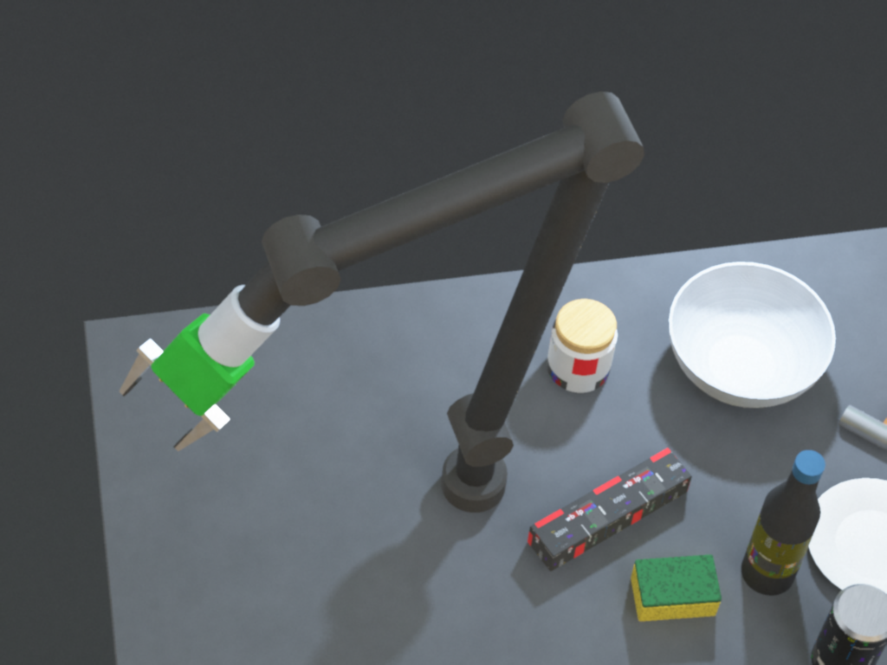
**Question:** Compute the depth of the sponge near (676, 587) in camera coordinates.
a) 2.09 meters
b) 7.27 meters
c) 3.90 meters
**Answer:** a) 2.09 meters

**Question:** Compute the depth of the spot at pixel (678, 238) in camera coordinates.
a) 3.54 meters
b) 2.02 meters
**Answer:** a) 3.54 meters

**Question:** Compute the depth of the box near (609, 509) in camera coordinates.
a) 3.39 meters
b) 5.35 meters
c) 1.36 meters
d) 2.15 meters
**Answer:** d) 2.15 meters

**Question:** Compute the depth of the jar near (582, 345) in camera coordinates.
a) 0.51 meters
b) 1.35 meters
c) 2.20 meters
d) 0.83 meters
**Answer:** c) 2.20 meters

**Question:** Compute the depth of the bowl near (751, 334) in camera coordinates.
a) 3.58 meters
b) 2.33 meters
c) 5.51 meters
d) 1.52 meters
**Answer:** b) 2.33 meters

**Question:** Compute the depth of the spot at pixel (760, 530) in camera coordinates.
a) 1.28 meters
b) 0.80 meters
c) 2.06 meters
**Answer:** c) 2.06 meters

